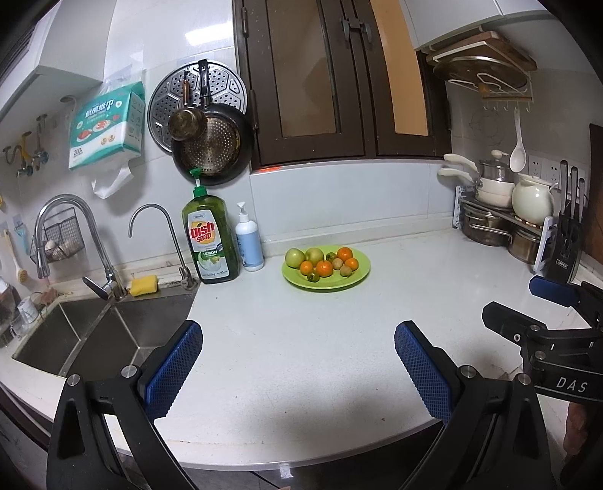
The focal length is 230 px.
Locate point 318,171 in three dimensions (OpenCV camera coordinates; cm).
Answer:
(4.9, -21.1, 64.7)

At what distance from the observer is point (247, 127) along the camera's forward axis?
547 mm

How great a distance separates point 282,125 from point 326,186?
0.788ft

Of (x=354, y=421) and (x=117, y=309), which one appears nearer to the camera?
(x=354, y=421)

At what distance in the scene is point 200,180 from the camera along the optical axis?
0.58 meters

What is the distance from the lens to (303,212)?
0.69m

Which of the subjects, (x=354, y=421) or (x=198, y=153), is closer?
(x=354, y=421)

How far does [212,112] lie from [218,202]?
24.3cm

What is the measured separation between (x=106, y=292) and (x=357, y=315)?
2.244ft

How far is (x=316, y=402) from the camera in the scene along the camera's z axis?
0.26 meters

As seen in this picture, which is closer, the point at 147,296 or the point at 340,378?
the point at 340,378

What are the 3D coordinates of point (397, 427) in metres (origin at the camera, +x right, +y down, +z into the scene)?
(0.120, 0.223, 0.203)

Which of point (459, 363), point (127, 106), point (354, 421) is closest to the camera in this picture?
point (354, 421)

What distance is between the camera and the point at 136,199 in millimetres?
577

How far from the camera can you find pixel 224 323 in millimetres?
435

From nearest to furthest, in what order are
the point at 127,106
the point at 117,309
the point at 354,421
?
the point at 354,421 → the point at 127,106 → the point at 117,309

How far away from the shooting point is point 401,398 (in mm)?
243

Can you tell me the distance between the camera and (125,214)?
23.00 inches

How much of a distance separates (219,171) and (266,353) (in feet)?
1.49

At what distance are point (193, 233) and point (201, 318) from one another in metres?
0.21

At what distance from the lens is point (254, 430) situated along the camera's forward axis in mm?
224

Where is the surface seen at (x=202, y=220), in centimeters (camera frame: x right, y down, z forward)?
(-23.4, -6.1, 51.5)

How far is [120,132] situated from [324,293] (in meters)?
0.64
